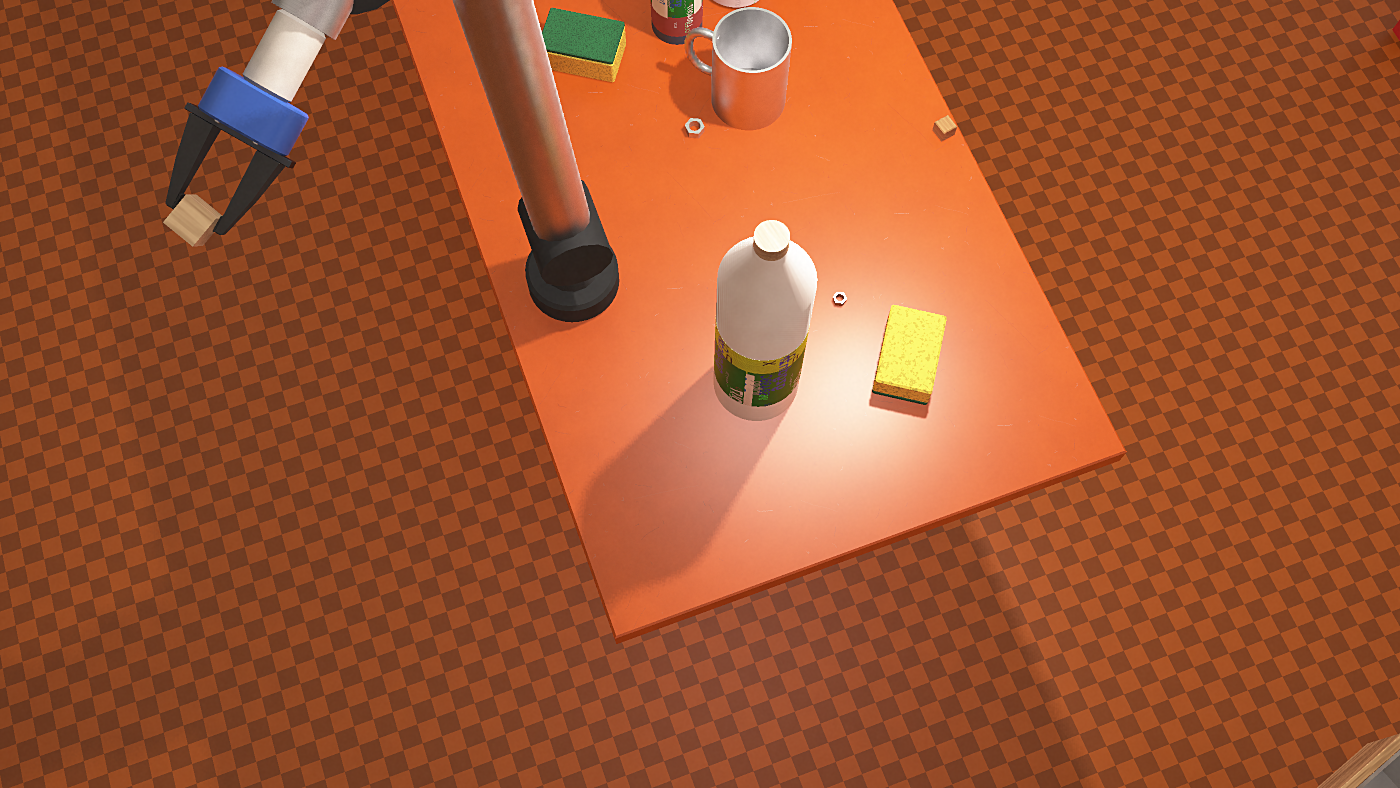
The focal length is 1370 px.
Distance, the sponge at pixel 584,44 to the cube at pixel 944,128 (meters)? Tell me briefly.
roughly 0.41 m
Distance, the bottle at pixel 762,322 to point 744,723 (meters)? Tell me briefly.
roughly 1.05 m
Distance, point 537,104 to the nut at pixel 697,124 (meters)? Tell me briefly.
roughly 0.45 m
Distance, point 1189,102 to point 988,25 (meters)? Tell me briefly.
roughly 0.39 m
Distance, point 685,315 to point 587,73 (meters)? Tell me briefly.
roughly 0.32 m
